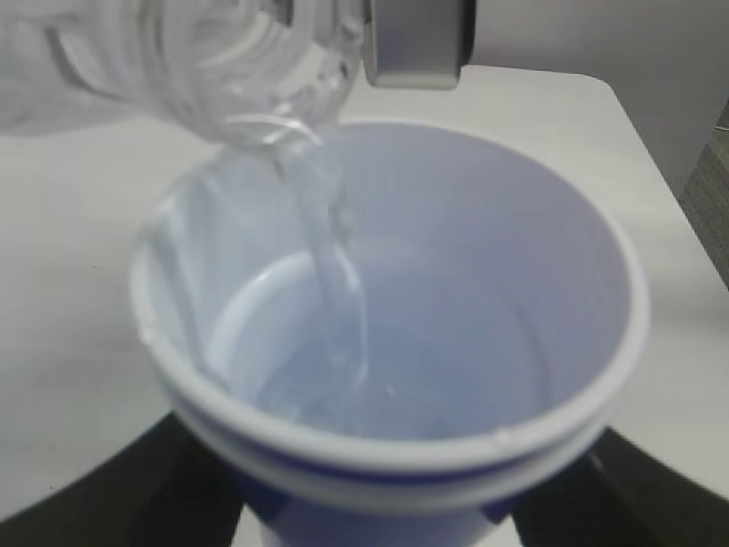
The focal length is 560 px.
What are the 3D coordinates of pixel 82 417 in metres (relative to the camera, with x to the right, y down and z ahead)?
(-0.123, 0.071, 0.246)

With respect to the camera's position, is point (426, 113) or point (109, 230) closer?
point (109, 230)

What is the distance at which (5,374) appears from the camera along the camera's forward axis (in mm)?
262

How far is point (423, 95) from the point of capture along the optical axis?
535mm

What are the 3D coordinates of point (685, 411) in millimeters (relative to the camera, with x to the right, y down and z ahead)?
(154, 75, 271)

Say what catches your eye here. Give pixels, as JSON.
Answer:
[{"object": "blue paper cup", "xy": [387, 456]}]

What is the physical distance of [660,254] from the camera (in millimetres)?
365

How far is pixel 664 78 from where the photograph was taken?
614 millimetres

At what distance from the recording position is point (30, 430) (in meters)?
0.241

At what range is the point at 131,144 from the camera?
0.429 m

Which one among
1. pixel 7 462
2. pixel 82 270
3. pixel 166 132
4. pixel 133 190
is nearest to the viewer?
pixel 7 462

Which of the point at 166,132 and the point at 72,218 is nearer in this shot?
the point at 72,218

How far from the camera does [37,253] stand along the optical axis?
328mm

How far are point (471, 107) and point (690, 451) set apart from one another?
13.88 inches

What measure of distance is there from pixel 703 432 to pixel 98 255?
0.330m

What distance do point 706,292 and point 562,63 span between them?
0.357 m

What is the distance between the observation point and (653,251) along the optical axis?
1.203 ft

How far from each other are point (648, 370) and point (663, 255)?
10.6 cm
